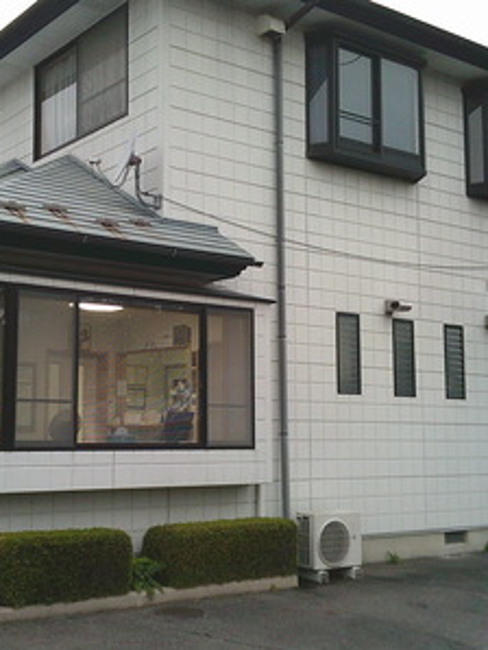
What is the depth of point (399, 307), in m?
9.696
